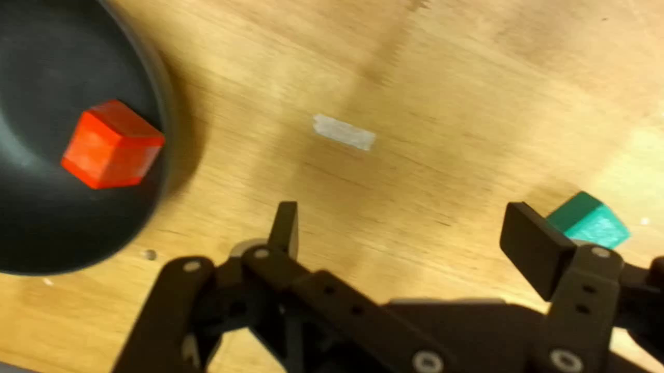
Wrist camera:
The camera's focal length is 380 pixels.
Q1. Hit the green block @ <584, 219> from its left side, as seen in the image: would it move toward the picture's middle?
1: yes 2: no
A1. 2: no

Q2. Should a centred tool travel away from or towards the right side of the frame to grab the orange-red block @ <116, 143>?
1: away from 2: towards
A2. 1: away from

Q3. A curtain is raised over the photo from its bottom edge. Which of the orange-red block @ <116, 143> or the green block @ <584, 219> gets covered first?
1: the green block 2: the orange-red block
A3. 1: the green block

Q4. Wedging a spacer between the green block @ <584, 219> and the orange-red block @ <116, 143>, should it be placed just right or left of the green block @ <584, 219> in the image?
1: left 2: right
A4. 1: left

